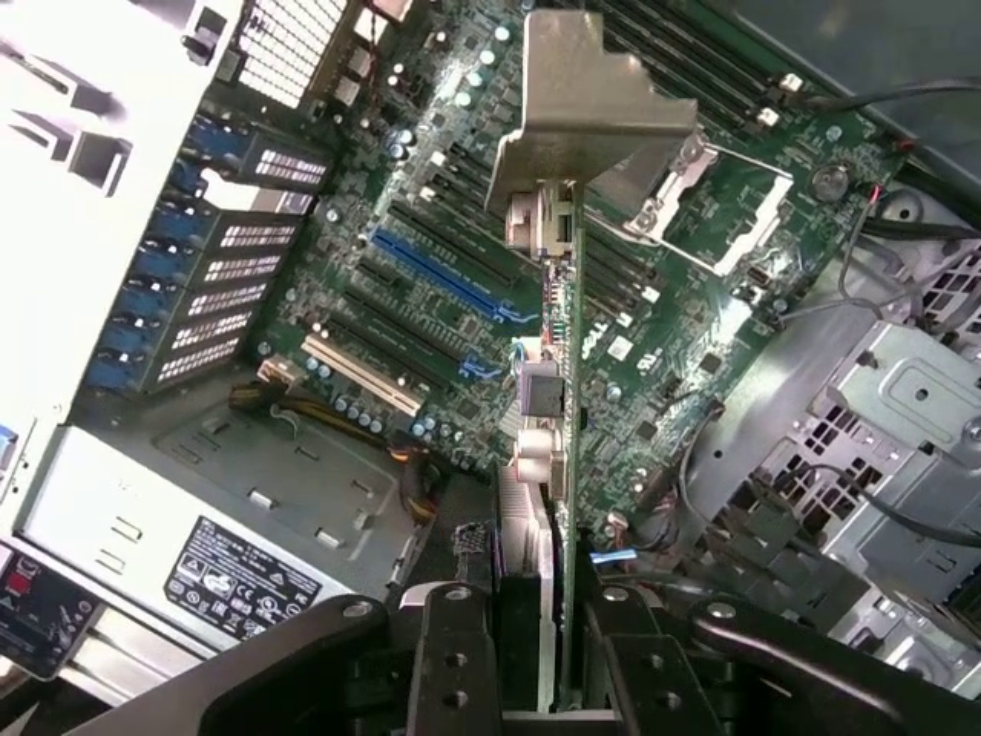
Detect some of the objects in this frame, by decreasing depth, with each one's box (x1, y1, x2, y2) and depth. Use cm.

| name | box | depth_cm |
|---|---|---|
| black cable | [632, 506, 681, 552] | 40.5 |
| black cable | [857, 238, 904, 278] | 37.2 |
| black cable | [863, 218, 981, 241] | 36.2 |
| black cable | [895, 163, 981, 232] | 36.0 |
| black cable | [399, 452, 434, 523] | 34.4 |
| black cable | [228, 380, 386, 449] | 34.1 |
| black cable | [786, 77, 981, 112] | 31.2 |
| black cable | [927, 284, 981, 336] | 29.2 |
| black cable | [774, 463, 981, 549] | 27.9 |

